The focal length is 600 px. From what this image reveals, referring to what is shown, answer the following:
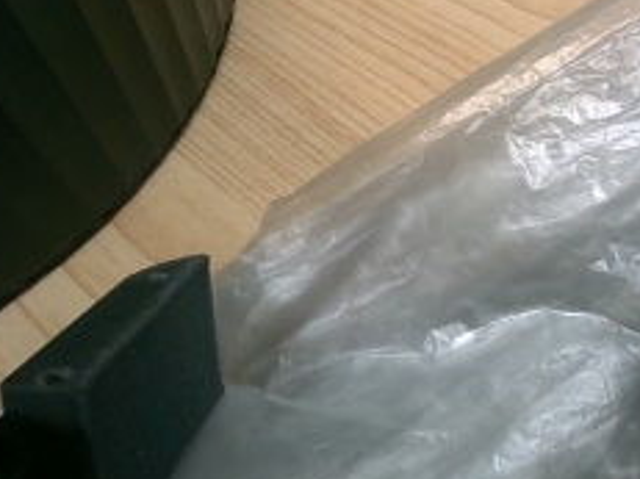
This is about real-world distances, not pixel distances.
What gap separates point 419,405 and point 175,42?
0.270 feet

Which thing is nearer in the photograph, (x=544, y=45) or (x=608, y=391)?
(x=608, y=391)

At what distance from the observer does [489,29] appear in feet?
0.45

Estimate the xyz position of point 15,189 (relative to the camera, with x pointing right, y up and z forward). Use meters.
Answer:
(-0.048, 0.008, 0.104)

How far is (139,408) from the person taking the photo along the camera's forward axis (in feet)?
0.23

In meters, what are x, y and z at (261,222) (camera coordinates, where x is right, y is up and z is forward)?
(-0.011, 0.003, 0.119)

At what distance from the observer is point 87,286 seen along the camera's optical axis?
0.385 feet

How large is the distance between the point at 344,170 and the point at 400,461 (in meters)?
0.06

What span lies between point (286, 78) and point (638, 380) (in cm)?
9.5

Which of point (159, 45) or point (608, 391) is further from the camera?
point (159, 45)

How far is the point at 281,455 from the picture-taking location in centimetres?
8.4

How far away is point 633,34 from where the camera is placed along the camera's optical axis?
130mm

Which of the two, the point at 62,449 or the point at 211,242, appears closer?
the point at 62,449

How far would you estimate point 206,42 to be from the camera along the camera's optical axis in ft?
0.44

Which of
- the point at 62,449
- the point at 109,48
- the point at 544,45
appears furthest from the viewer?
the point at 544,45

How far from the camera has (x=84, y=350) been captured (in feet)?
0.21

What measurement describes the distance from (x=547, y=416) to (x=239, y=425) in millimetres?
43

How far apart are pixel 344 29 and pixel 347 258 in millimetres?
61

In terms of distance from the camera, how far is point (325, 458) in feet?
0.27

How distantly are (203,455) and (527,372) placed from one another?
4.7 centimetres

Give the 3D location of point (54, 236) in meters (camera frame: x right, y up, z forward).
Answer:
(-0.047, 0.000, 0.116)

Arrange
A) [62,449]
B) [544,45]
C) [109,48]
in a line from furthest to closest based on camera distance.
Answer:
[544,45] > [109,48] > [62,449]

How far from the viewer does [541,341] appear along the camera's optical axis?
3.40 inches
